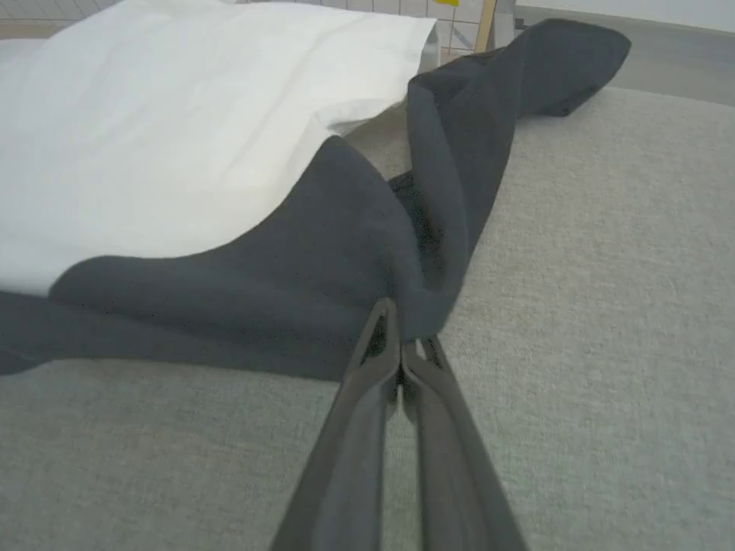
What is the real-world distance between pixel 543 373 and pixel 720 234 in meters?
0.14

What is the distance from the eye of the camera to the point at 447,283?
166 mm

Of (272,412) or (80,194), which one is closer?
(272,412)

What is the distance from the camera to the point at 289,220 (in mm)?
188

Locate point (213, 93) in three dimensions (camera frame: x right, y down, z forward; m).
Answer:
(-0.098, -0.116, 0.243)

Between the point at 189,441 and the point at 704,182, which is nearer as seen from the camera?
the point at 189,441

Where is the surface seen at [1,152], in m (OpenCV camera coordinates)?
(-0.227, -0.076, 0.234)

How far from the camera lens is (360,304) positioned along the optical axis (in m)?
0.16

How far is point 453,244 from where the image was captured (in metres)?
0.17

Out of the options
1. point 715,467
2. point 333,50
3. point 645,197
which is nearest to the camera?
point 715,467

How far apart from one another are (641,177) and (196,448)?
0.27 metres

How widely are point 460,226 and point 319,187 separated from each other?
72 mm

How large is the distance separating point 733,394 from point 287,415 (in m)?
0.20

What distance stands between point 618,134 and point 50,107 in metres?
0.37

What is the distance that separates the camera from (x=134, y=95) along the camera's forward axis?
25.0 centimetres

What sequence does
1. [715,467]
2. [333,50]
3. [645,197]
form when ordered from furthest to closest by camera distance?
1. [333,50]
2. [645,197]
3. [715,467]

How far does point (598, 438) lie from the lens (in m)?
0.15

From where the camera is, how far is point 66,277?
177 millimetres

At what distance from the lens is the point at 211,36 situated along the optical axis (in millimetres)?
266

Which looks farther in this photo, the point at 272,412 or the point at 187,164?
the point at 187,164

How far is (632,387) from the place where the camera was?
0.516 ft

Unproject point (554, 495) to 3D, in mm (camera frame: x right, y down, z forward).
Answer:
(72, 85, 140)

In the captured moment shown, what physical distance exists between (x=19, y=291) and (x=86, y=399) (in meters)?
0.07
